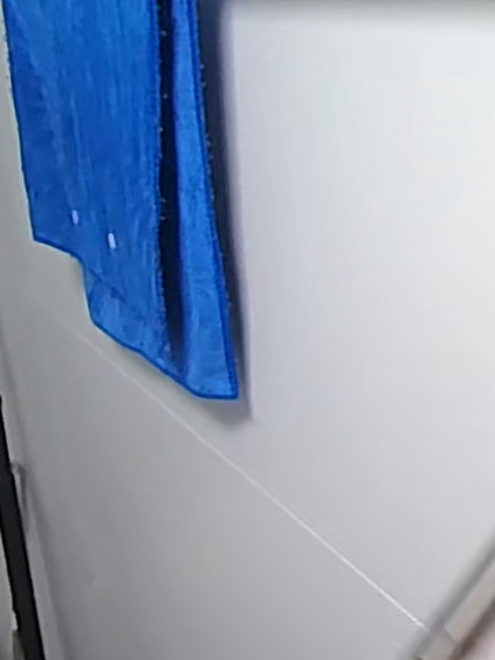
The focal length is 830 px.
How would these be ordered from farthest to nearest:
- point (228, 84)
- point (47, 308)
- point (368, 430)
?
point (47, 308), point (368, 430), point (228, 84)

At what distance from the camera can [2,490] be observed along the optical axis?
1067mm

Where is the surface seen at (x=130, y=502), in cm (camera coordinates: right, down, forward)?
(-18.3, 27.1, 128.5)

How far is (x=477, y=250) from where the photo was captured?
580 millimetres

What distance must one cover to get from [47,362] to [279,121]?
0.680 m

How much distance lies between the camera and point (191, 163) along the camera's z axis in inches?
19.54

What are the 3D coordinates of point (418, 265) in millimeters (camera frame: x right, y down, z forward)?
(116, -43, 583)

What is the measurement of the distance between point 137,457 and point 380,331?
0.743m

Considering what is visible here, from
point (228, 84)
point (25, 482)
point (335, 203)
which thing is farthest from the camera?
point (25, 482)

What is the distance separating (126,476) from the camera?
126.3cm

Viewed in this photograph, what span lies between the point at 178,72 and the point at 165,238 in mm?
94

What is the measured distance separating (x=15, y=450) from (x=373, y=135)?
0.806 m

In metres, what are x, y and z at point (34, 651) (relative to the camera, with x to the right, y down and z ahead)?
(-0.301, 0.455, 1.132)

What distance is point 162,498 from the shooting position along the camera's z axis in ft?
4.285

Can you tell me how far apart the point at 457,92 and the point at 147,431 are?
0.811 metres

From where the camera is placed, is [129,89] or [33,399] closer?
[129,89]

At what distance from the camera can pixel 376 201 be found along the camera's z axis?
0.559m

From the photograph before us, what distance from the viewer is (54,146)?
0.635 meters

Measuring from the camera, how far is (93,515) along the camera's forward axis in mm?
1271

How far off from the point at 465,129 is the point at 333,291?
0.130 meters

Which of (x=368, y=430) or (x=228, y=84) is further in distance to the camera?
(x=368, y=430)

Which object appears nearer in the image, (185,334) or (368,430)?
(185,334)

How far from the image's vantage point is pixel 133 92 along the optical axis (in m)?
0.490
